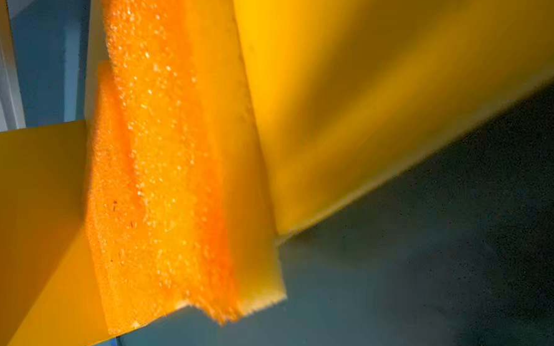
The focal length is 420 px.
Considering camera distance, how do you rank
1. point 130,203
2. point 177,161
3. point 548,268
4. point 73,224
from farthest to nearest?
point 73,224 → point 130,203 → point 177,161 → point 548,268

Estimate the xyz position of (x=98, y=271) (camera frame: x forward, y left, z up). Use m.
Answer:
(0.331, 0.149, -0.076)

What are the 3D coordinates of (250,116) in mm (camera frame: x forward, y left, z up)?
(116, 8, 15)

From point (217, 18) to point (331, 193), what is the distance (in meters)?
0.05

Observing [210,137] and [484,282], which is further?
[210,137]

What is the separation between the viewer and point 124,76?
14.8 cm

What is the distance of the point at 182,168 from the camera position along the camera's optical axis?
0.400 ft

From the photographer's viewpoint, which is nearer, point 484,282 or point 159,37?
point 484,282

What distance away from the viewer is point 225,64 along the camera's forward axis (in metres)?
0.11

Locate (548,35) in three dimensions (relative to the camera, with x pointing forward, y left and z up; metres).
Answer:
(0.057, -0.033, 0.016)

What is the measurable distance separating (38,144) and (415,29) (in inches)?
15.27

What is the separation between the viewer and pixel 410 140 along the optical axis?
0.08 metres

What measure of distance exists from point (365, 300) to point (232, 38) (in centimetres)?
7.4

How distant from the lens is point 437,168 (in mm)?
89

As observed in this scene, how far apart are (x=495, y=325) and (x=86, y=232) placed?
34.7 cm

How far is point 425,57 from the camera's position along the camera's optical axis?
0.07m

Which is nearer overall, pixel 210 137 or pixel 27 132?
pixel 210 137

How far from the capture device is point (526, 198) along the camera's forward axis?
0.08m

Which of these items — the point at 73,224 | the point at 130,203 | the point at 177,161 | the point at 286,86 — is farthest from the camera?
the point at 73,224

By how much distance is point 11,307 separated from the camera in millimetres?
317

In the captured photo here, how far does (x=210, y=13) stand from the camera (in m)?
0.11

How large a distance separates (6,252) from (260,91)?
32.2cm
